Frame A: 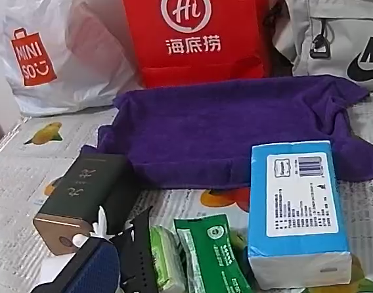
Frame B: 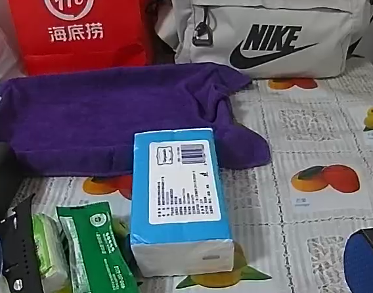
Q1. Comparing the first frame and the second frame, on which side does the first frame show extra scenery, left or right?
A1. left

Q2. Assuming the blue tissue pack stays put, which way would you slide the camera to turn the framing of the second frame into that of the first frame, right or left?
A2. left

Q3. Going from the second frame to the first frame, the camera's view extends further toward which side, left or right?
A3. left

